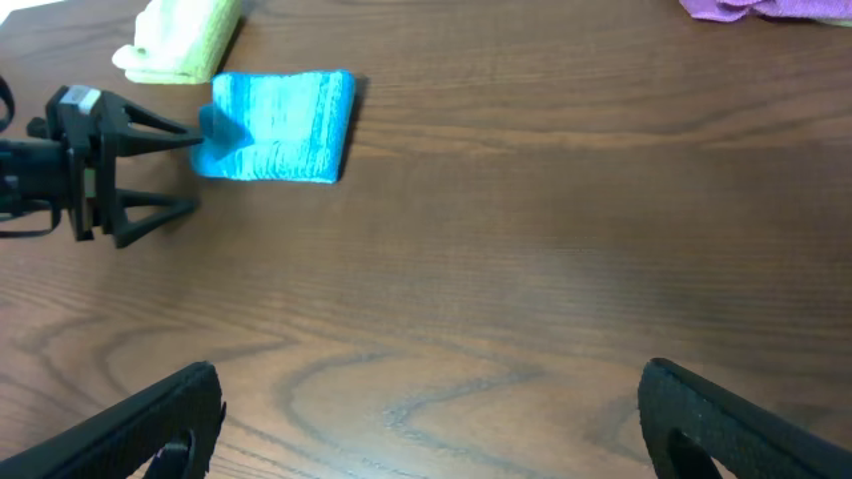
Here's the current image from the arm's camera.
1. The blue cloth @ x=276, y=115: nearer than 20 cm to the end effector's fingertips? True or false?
false
